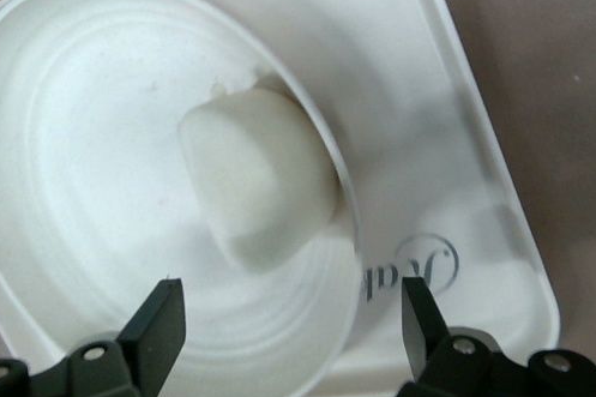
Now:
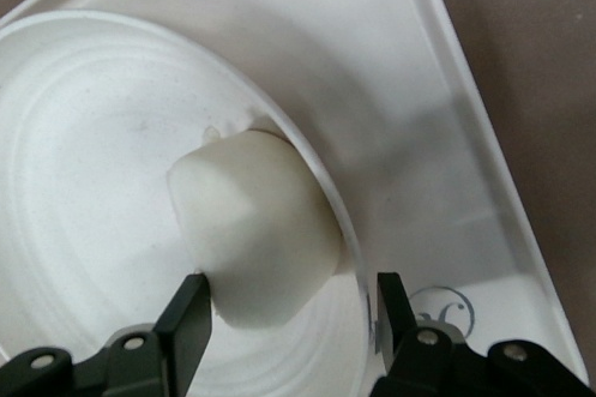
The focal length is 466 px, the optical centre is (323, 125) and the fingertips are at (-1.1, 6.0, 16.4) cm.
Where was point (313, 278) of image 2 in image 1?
[312, 223]
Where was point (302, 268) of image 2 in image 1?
[303, 214]
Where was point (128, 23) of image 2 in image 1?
out of view
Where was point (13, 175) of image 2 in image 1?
[29, 137]
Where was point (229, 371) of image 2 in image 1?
[230, 320]
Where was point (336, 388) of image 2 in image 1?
[331, 330]
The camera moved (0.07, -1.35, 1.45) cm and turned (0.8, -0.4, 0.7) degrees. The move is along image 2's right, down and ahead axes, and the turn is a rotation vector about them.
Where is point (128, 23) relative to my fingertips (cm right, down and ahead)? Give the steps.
In image 1: out of view, so can't triangulate
Depth by eye ≈ 16.0 cm
Right of the camera = (x − centre x) × depth / focal length = (128 − 323) × 16.0 / 466 = -6.7 cm
Down from the camera = (y − centre y) × depth / focal length = (23 − 125) × 16.0 / 466 = -3.5 cm
Offset = (right, down, depth) − fingertips = (-6.7, -3.5, 16.0) − (-1.1, 6.0, 16.4) = (-5.6, -9.5, -0.4) cm
Between the fingers? no
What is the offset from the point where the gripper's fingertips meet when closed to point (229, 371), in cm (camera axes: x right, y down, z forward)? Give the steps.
In image 1: (230, 320)
Lens distortion: small
Corrected for the turn = (230, 320) rotated by (-0.8, 0.4, -0.7) degrees = (235, 329)
Shift in y = 329 − 371 = -42 px
Pixels from centre = 329 − 125 = 204 px
Depth = (focal length × move down − pixels from centre × move ahead) / shift = (466 × (-1.35) − 204 × 1.45) / (-42) = (-629.1 − 295.8) / (-42) = -924.9 / (-42) = 22.0 cm
Right of the camera = (x − centre x) × depth / focal length = (229 − 323) × 22.0 / 466 = -4.4 cm
Down from the camera = (y − centre y) × depth / focal length = (371 − 125) × 22.0 / 466 = 11.6 cm
Offset = (right, down, depth) − fingertips = (-4.4, 11.6, 22.0) − (-1.1, 6.0, 16.4) = (-3.3, 5.6, 5.6) cm
Between the fingers? no
